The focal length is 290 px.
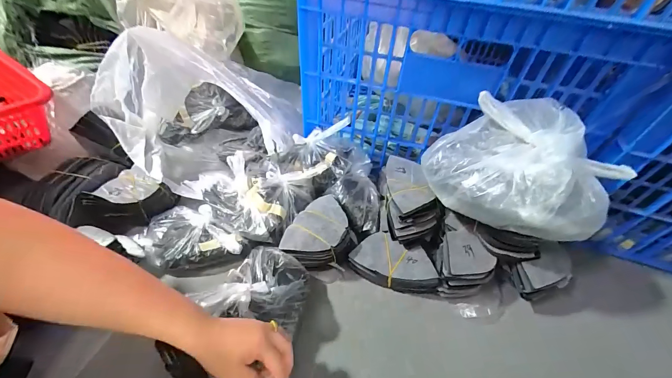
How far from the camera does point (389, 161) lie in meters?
0.658

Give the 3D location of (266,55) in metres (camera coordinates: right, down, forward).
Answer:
(-0.226, -0.434, 0.949)

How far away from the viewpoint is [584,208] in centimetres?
43.4

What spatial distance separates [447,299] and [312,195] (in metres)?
0.350

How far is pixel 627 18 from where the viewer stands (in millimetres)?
375

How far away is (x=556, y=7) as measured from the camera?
393 mm

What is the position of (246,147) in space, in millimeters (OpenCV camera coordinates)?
(-229, -106, 750)

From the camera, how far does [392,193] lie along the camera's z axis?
593mm

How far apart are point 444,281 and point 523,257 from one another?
0.497 ft

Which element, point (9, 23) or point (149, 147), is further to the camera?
point (9, 23)

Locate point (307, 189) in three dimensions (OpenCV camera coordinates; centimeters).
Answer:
(-6.4, 0.0, 66.4)

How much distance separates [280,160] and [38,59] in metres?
0.699

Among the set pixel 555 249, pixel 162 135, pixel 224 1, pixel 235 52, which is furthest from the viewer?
pixel 235 52

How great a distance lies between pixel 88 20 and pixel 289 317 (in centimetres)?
94.5

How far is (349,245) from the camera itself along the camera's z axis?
59.3 cm

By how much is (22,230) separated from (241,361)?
0.253 meters

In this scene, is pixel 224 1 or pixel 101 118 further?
pixel 224 1

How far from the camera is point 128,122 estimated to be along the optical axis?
673 mm

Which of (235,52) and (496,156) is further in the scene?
(235,52)

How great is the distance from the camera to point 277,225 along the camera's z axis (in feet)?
1.933

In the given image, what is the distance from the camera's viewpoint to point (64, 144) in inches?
28.02

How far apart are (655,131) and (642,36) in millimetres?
157

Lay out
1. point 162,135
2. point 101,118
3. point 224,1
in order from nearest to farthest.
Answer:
point 101,118
point 224,1
point 162,135
